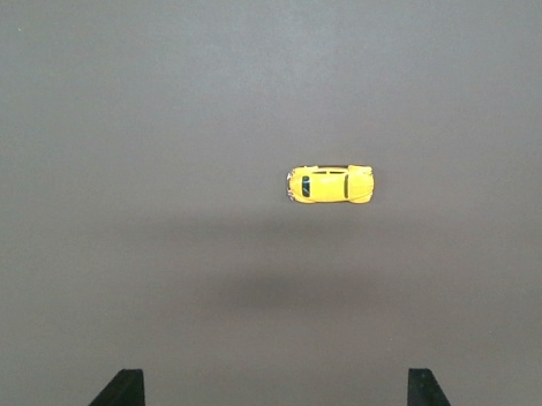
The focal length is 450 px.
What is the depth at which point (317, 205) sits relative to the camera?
0.582m

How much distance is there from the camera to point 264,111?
562mm

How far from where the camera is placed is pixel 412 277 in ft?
1.947

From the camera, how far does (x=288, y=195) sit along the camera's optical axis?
0.579m

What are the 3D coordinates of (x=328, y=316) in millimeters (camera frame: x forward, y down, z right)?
(609, 156, 79)

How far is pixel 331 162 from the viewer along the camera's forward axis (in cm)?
57.0

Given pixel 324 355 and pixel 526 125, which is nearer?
pixel 526 125

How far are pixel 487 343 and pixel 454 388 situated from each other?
8.1 cm

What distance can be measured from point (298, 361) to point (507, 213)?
35.1cm

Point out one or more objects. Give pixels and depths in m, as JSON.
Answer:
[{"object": "car", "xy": [330, 186], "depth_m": 0.545}]

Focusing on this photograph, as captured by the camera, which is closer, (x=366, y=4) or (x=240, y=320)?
(x=366, y=4)

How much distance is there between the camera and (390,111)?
0.554 metres

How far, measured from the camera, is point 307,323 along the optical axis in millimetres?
612

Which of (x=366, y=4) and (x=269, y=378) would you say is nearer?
(x=366, y=4)

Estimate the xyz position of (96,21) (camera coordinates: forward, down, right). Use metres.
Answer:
(0.550, -0.217, -0.208)

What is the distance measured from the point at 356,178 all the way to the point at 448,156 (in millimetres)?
126

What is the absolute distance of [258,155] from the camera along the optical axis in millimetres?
573

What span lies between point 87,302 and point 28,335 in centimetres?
9.6
